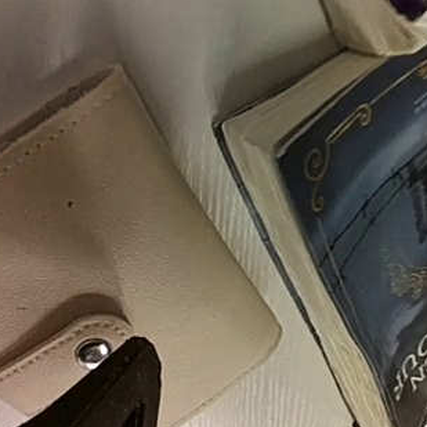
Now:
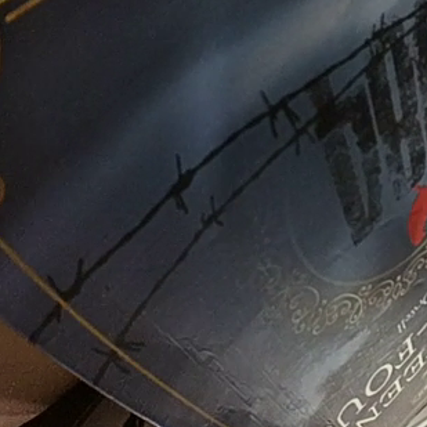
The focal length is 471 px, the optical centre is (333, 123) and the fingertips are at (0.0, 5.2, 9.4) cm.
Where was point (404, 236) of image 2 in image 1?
out of view
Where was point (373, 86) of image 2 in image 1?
out of view
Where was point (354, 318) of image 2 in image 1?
[417, 291]
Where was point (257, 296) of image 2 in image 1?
[380, 265]
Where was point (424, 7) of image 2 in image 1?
out of view
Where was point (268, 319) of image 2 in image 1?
[382, 280]
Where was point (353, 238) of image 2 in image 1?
[419, 240]
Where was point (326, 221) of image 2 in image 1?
[409, 229]
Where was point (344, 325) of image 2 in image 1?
[412, 294]
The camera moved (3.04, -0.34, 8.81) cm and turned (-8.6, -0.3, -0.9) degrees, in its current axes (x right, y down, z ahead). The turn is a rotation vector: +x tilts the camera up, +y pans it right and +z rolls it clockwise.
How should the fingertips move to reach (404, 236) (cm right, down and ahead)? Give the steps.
Match in image 1: out of view, so can't triangulate
Depth by eye ≈ 10.6 cm
Right of the camera = (x - centre x) * depth / focal length = (404 - 333) * 10.6 / 471 = 1.6 cm
Down from the camera = (y - centre y) * depth / focal length = (236 - 123) * 10.6 / 471 = 2.5 cm
From the fingertips = (right, down, depth) - fingertips = (1.6, 2.5, 10.6) - (0.0, 5.2, 9.4) = (1.6, -2.7, 1.2) cm
Would closing now pinch that exact spot? no
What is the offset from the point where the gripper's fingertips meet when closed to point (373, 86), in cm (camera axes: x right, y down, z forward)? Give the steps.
Match in image 1: out of view, so can't triangulate
Depth by eye ≈ 8.0 cm
Right of the camera = (x - centre x) * depth / focal length = (373 - 333) * 8.0 / 471 = 0.7 cm
Down from the camera = (y - centre y) * depth / focal length = (86 - 123) * 8.0 / 471 = -0.6 cm
From the fingertips = (right, down, depth) - fingertips = (0.7, -0.6, 8.0) - (0.0, 5.2, 9.4) = (0.7, -5.8, -1.4) cm
Would closing now pinch that exact spot? no
